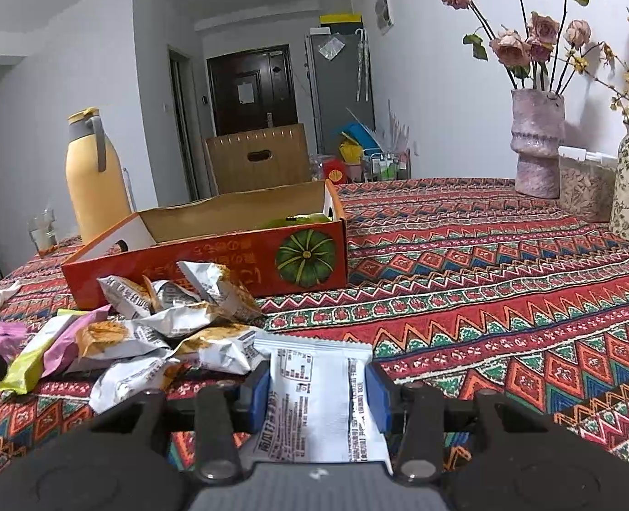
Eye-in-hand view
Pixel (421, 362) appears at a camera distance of 8.6 inches.
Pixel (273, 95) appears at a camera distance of 175.5 inches.
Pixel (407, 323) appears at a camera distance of 10.4 inches.
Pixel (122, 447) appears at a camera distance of 2.1 inches.
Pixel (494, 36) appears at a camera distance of 20.9 inches.
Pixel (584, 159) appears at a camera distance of 16.8 inches.
